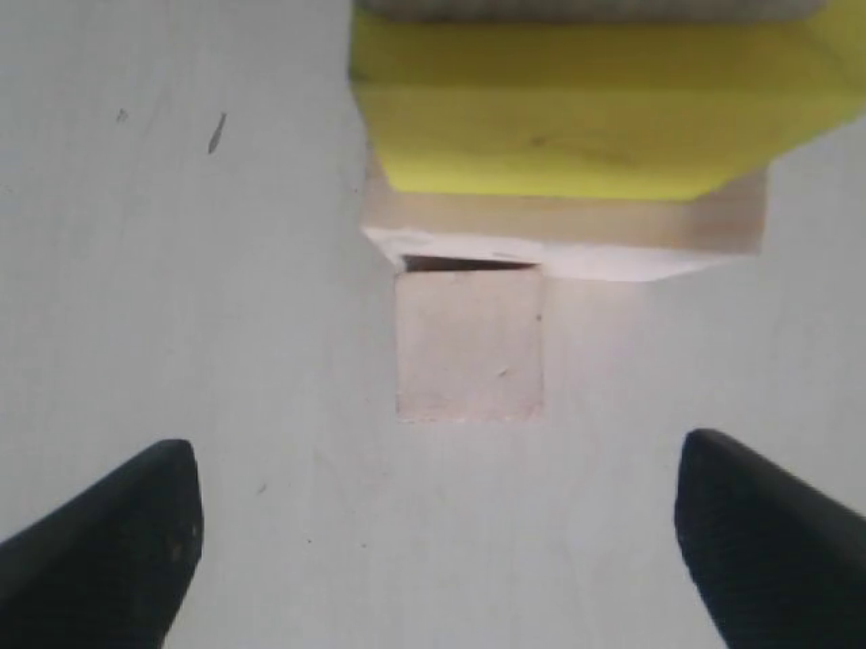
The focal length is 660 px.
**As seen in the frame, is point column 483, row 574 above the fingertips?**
no

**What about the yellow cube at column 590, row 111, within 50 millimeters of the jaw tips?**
no

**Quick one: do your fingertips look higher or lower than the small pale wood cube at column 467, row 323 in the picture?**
lower

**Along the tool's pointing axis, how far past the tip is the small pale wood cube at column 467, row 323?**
approx. 2.5 inches

